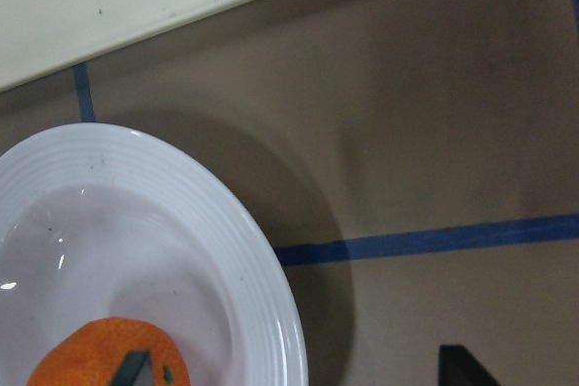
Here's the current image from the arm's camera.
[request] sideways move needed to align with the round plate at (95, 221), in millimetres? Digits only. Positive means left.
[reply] +100
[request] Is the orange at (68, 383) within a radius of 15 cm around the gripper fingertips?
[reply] Yes.
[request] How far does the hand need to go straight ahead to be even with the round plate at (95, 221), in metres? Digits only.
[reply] 0.098
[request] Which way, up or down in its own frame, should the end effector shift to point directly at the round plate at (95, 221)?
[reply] up
